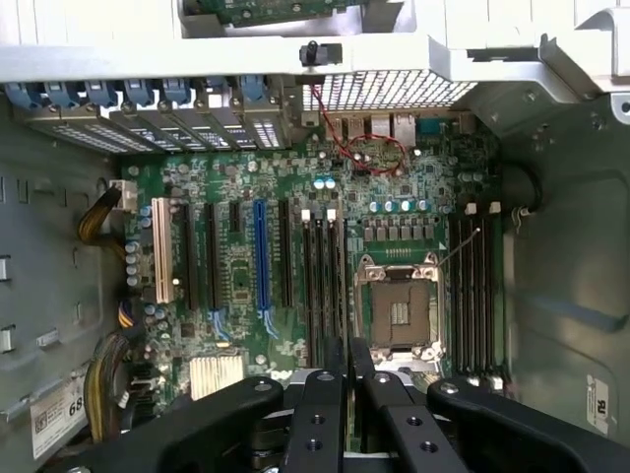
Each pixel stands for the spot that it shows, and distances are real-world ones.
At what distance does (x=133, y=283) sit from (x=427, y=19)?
286 millimetres

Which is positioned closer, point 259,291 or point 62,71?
point 62,71

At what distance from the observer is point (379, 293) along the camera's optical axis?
0.333 meters

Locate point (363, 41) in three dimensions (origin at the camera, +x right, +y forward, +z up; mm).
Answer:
(23, 177, 92)

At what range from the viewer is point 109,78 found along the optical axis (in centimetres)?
17.6

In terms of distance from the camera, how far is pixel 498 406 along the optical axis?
3.59 inches

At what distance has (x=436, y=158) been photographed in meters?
0.332

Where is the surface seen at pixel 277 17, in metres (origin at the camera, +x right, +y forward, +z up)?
(-0.031, 0.319, 0.186)

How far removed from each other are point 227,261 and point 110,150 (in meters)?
0.127

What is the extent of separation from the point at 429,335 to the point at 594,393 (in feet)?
0.411

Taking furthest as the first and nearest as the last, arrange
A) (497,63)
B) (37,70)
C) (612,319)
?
1. (612,319)
2. (497,63)
3. (37,70)

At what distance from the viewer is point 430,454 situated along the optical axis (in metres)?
0.071

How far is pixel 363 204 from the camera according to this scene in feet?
1.089

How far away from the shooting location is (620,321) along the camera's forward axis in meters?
0.209

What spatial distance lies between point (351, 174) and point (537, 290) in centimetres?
17.1

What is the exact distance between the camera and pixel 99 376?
24.8cm

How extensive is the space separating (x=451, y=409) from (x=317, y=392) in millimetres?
34

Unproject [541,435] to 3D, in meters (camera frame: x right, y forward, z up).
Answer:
(0.047, 0.079, -0.040)

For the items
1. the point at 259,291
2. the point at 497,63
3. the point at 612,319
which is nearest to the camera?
the point at 497,63

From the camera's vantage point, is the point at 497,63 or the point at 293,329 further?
the point at 293,329

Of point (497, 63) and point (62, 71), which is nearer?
point (62, 71)

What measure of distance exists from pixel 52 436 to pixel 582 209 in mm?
363

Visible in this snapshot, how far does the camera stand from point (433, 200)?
0.333 metres
